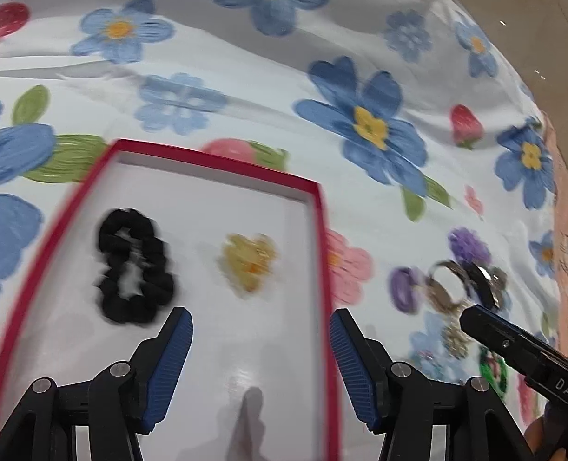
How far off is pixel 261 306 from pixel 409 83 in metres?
0.51

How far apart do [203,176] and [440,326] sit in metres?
0.30

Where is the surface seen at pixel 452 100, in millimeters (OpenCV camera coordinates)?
(372, -286, 502)

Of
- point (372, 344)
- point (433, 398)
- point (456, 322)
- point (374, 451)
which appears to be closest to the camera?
point (433, 398)

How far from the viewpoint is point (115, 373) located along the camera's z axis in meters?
0.07

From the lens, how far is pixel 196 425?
0.463 ft

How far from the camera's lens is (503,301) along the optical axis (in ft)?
1.06

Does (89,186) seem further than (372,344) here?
Yes

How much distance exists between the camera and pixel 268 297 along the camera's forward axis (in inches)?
8.62

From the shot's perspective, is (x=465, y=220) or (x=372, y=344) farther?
(x=465, y=220)

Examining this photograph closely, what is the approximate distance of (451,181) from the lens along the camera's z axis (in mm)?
522

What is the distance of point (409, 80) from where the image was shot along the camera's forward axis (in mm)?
466

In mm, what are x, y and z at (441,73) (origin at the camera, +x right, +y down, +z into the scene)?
(331, -325, 462)

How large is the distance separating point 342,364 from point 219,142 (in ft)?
0.88

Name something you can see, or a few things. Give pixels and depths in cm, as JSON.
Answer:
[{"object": "black scrunchie", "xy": [134, 268], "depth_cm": 18.2}, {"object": "red-rimmed tray", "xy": [322, 232], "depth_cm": 25.0}, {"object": "flowered bedsheet", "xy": [227, 51], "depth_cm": 35.5}, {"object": "yellow flower clip", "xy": [248, 260], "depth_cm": 20.5}]

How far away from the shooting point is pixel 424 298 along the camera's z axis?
0.952ft

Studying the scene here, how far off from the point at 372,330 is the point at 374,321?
0.035 ft

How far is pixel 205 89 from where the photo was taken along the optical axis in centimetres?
32.3
